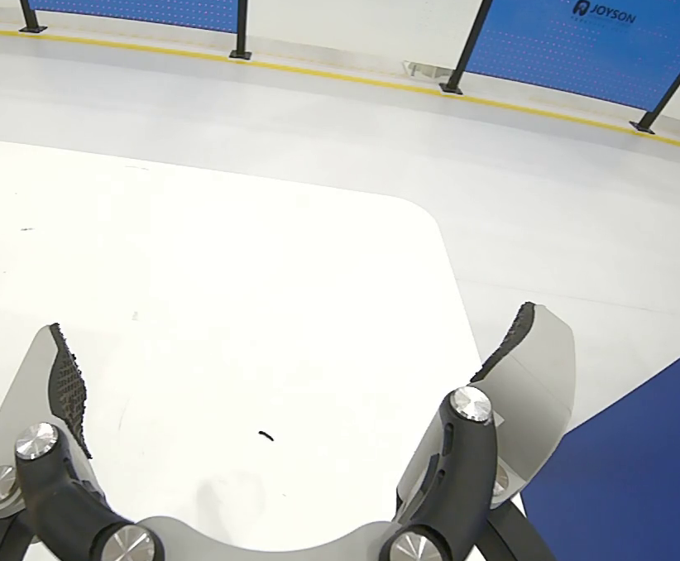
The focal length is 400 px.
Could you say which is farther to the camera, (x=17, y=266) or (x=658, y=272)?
(x=658, y=272)

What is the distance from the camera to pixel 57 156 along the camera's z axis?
428 millimetres

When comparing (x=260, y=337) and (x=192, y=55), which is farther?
(x=192, y=55)

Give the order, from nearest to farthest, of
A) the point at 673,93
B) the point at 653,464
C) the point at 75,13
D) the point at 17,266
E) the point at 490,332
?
1. the point at 17,266
2. the point at 653,464
3. the point at 490,332
4. the point at 75,13
5. the point at 673,93

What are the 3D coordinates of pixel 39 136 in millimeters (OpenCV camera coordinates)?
(-1295, -618, 1556)

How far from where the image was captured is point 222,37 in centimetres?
250.6

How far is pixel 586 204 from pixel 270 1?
2.13 metres

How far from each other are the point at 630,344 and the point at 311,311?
146.5 cm

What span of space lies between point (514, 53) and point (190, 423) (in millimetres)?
3107

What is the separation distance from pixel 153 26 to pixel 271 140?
140.2cm

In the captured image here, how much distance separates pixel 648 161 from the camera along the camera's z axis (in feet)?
8.55

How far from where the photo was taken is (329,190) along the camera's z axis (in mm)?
489

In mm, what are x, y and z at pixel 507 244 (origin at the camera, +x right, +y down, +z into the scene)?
(652, -140, 1668)

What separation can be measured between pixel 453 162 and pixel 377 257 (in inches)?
71.32

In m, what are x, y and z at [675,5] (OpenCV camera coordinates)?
(2.042, -1.669, 2.473)

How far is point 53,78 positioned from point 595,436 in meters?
2.67

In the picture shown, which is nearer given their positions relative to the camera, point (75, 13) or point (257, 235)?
point (257, 235)

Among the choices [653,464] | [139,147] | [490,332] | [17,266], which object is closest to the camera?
[17,266]

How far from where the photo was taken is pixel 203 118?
1911mm

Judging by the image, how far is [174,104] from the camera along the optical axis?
194.9cm

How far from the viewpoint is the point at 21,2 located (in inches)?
87.89

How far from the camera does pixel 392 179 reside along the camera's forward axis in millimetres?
1847

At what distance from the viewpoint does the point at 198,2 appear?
2.36 metres
